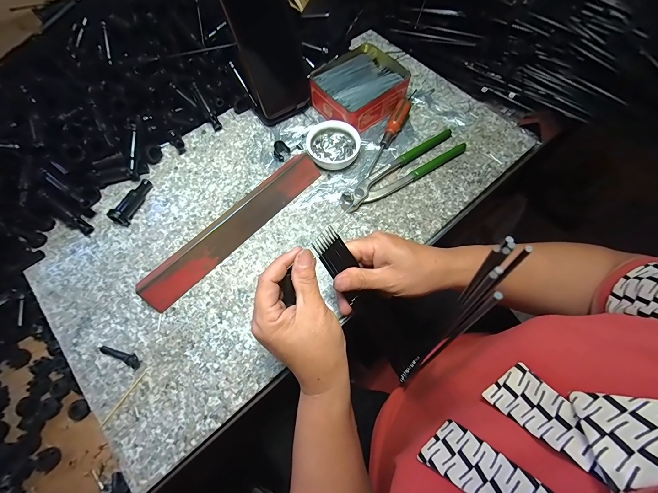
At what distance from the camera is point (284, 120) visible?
1.509 feet

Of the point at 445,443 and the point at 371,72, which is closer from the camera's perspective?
the point at 445,443

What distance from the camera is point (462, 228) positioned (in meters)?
0.802

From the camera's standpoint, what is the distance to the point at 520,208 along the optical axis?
0.802 metres

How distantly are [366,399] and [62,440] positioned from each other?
405 mm

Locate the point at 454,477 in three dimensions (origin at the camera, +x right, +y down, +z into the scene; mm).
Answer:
(85, 156, 203)

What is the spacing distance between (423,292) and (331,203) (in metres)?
0.174

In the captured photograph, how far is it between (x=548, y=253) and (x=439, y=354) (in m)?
0.168

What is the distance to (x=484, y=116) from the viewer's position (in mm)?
467

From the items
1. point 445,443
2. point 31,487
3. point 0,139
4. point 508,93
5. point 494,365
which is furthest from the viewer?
point 508,93

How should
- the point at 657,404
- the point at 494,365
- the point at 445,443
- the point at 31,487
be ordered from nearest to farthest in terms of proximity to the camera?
1. the point at 657,404
2. the point at 445,443
3. the point at 494,365
4. the point at 31,487

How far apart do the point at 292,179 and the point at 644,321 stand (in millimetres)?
359

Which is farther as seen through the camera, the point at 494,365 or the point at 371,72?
the point at 371,72

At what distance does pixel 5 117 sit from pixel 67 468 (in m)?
0.420

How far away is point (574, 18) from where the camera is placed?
0.443 metres

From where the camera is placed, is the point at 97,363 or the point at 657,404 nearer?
the point at 657,404

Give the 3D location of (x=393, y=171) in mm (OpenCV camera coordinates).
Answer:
(90, -104, 419)

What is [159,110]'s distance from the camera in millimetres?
423

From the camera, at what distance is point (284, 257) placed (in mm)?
259

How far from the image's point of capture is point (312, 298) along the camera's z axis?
0.251 metres

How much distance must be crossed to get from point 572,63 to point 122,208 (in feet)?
2.228

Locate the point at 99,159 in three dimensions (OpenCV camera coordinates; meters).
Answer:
(-0.299, -0.113, 0.394)

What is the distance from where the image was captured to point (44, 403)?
322mm
